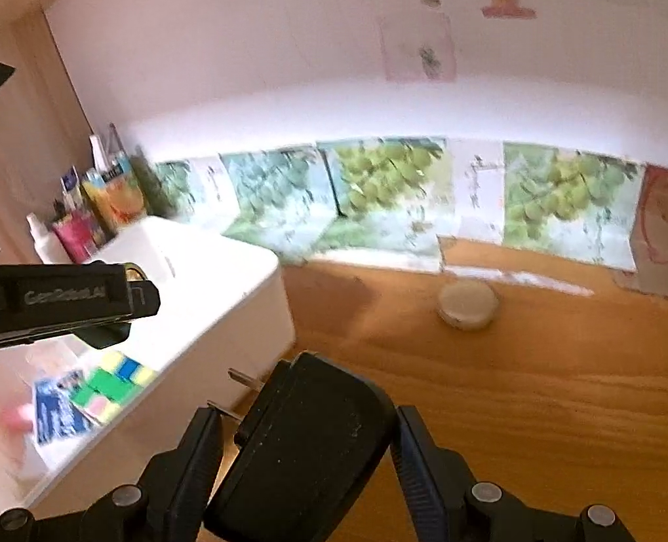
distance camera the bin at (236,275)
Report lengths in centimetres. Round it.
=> 40
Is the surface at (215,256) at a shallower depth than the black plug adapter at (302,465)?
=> no
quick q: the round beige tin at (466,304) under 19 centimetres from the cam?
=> no
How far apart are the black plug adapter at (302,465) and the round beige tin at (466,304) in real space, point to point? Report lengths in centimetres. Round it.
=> 28
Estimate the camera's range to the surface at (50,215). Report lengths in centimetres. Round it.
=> 53
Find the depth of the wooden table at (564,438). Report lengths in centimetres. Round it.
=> 24
